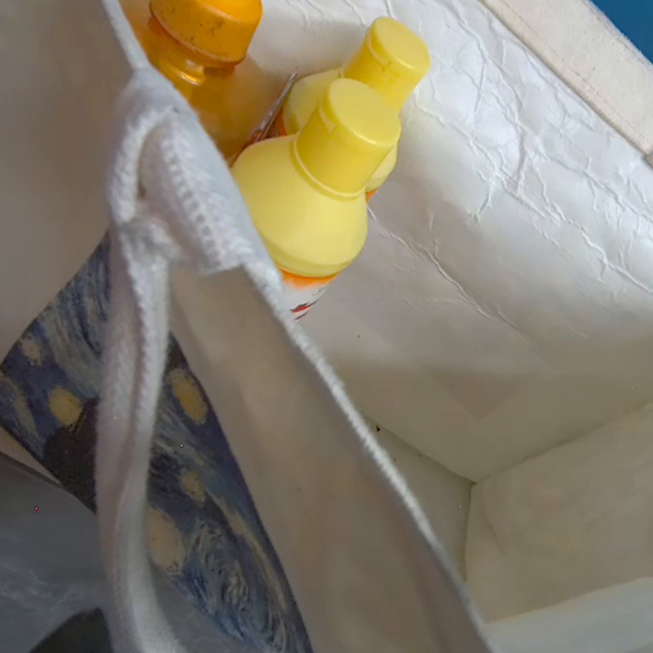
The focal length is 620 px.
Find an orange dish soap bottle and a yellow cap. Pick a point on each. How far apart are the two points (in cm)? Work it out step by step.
Orange dish soap bottle: pixel (195, 21), depth ≈ 21.4 cm
Yellow cap: pixel (349, 136), depth ≈ 20.2 cm
Difference across the image ≈ 6.8 cm
Depth difference = 21.4 - 20.2 = 1.2 cm
Straight-line distance = √(difference across the image² + depth difference²) = √(6.8² + 1.2²) = 6.9 cm
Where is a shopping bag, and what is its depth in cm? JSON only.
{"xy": [569, 435], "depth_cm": 40.1}
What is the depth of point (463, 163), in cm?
30.1
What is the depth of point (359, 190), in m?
0.22
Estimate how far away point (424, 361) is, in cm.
40.4
